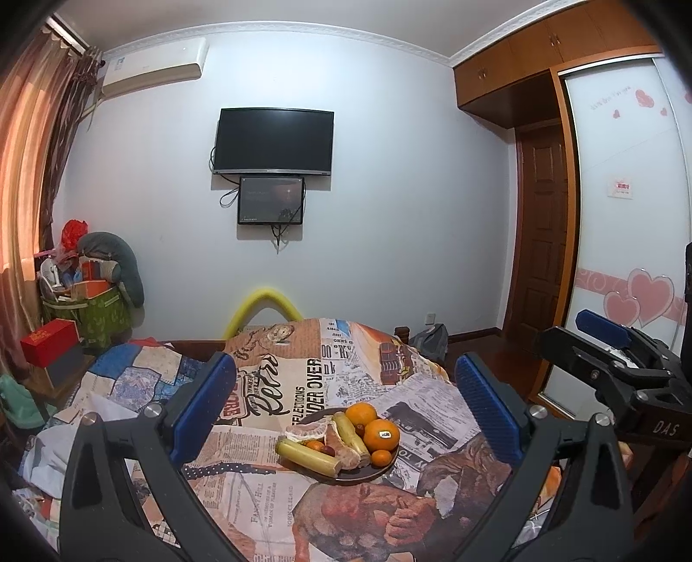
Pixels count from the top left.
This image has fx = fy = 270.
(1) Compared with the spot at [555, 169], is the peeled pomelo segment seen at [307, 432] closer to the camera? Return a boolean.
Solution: True
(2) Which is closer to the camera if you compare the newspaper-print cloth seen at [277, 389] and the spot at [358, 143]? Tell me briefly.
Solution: The newspaper-print cloth seen at [277, 389] is in front.
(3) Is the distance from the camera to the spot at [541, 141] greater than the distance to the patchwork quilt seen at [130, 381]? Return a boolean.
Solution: True
